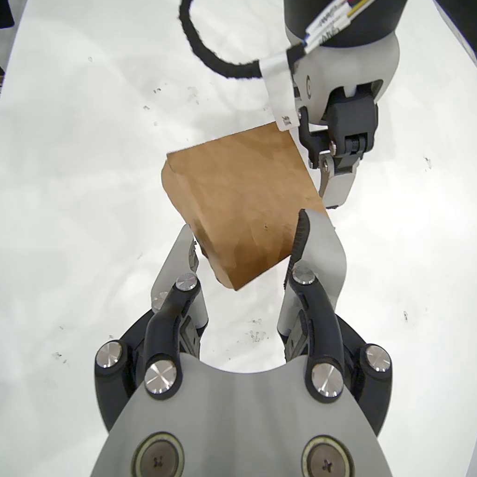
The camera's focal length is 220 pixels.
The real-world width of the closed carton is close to 0.078 metres.
